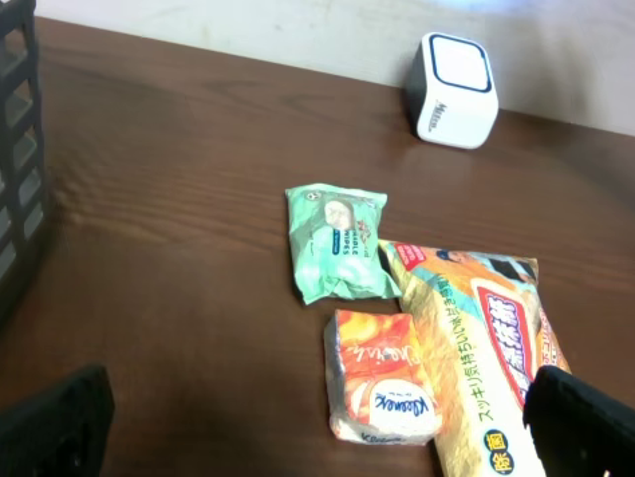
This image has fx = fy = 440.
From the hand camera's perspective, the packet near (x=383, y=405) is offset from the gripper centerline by 106 millimetres down.
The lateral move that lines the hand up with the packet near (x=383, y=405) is 36 millimetres right.
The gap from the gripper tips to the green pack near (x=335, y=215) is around 228 millimetres.
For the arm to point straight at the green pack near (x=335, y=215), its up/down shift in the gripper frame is 53 millimetres down.
